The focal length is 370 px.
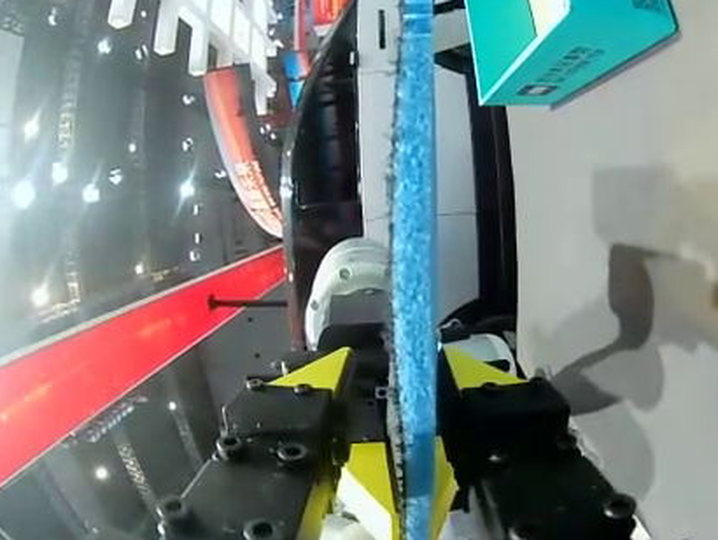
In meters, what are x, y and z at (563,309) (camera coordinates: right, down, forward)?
(0.381, 0.086, 0.628)

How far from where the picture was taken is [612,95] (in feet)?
1.20

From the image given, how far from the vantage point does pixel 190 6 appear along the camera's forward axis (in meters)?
5.46

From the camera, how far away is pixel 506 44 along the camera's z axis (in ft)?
1.75

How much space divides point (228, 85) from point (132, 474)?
7380mm

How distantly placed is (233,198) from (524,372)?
7.00 m

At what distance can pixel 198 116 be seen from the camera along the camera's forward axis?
6.41m

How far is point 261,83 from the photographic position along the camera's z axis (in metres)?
6.54

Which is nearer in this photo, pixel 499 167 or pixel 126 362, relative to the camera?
pixel 499 167

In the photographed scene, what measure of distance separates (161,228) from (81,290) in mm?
1987

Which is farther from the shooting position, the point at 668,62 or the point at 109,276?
the point at 109,276

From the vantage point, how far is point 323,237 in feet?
8.80

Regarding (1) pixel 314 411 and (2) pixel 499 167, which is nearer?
(1) pixel 314 411

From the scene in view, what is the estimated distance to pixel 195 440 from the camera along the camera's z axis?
21.133 ft

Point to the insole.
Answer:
(410, 163)

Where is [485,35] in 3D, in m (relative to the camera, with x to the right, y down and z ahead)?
(0.220, -0.410, 0.535)

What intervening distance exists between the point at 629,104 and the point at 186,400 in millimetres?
7625

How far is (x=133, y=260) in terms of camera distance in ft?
18.01
